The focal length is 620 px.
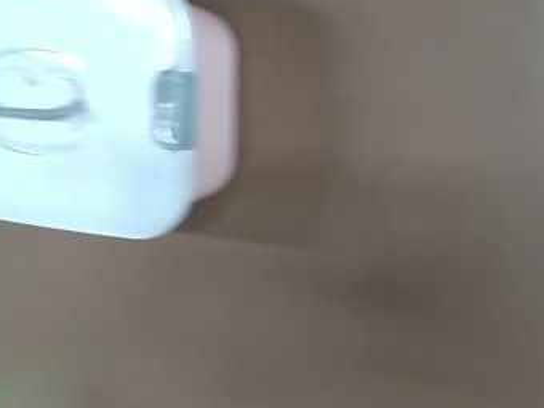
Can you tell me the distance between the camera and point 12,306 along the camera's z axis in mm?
876

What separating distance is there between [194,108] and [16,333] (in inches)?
20.62

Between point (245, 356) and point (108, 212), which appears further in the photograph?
point (245, 356)

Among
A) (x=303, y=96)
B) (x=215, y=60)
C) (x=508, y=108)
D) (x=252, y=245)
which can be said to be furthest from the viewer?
(x=252, y=245)

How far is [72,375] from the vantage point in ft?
2.780

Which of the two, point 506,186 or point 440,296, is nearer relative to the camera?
point 506,186

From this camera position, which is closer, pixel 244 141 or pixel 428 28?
pixel 428 28

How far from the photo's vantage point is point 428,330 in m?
0.626

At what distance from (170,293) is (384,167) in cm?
31.0

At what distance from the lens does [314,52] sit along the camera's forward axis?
637mm

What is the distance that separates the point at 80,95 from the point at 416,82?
314 millimetres

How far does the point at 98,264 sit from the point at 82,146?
25.4cm

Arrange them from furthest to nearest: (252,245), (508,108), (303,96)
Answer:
(252,245) → (303,96) → (508,108)

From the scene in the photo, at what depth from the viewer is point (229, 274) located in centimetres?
71.8

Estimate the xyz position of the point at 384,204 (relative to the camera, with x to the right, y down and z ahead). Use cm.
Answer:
(11.5, 0.0, 62.8)

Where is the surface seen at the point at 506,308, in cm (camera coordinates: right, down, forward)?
(22.9, 10.1, 58.9)

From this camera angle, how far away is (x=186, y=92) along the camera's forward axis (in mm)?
533

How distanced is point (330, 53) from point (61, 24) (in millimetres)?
254

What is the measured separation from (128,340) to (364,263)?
33.8 cm

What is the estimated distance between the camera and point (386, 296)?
64.0cm

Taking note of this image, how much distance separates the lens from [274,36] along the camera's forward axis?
65.2cm

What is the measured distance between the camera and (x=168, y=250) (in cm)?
75.0

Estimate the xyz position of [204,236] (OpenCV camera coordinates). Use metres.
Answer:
(-0.079, 0.038, 0.725)
